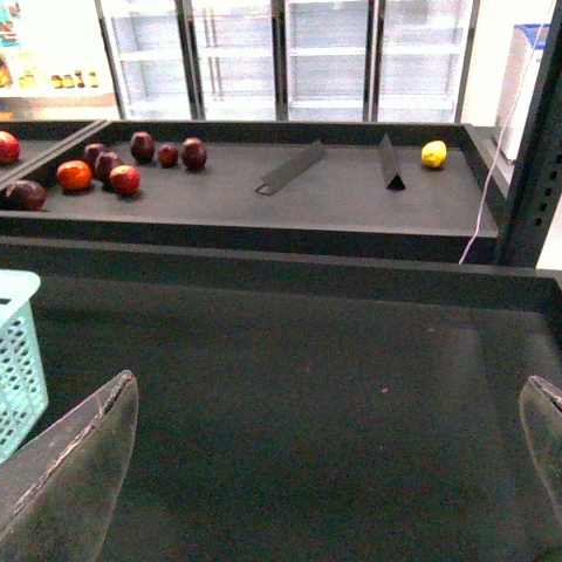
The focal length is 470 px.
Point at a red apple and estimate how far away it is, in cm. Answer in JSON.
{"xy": [0, 145], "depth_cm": 142.8}
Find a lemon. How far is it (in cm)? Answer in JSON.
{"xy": [434, 151], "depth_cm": 129.4}
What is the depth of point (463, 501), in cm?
49.8
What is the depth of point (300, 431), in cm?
58.3
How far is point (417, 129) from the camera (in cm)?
144.9
